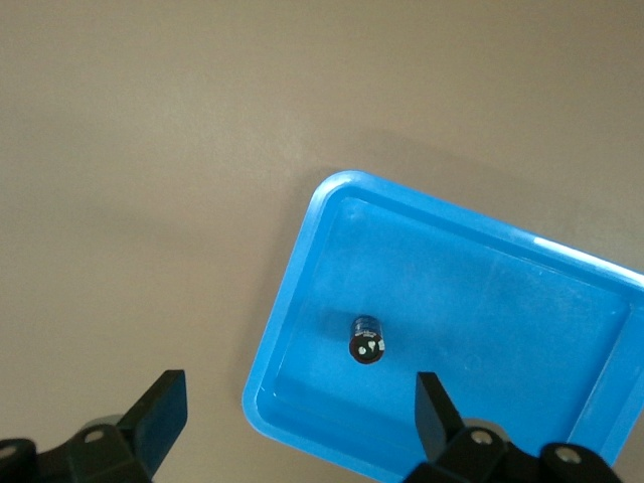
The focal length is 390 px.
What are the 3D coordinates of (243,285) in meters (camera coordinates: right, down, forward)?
(-0.081, 0.039, 0.383)

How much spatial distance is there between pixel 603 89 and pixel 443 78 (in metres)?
0.138

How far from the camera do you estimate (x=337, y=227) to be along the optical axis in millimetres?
368

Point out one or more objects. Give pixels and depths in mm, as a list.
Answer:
- tray [483,303]: 366 mm

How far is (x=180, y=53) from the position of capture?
0.362 metres

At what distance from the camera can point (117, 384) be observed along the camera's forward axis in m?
0.406

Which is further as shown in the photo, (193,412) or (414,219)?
(193,412)

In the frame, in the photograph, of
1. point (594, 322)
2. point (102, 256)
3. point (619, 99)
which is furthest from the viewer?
point (102, 256)

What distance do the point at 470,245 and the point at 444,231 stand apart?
0.089ft

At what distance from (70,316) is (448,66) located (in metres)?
0.444

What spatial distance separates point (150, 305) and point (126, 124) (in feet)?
0.588

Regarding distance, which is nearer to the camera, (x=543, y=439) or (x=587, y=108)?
(x=587, y=108)

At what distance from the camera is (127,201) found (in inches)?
15.06

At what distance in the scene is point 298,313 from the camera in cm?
38.0

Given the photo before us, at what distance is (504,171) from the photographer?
1.155ft

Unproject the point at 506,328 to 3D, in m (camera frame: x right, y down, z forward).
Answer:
(0.172, 0.078, 0.367)

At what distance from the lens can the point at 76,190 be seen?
385 millimetres

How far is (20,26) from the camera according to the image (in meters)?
0.370
